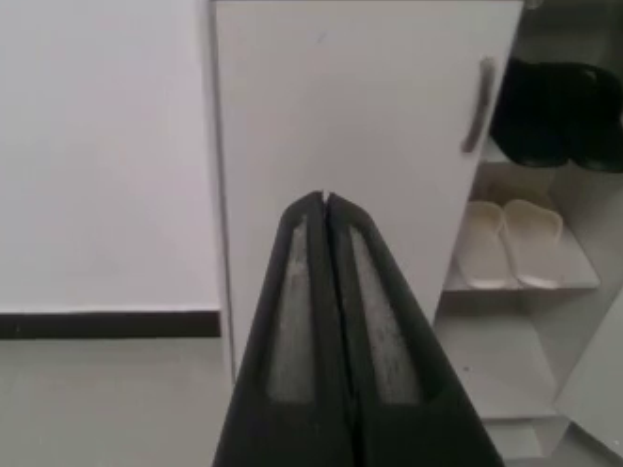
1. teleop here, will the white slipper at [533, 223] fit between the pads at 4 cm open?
no
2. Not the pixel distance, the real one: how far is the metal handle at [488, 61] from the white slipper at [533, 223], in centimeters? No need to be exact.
47 cm
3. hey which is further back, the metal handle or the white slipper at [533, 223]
the white slipper
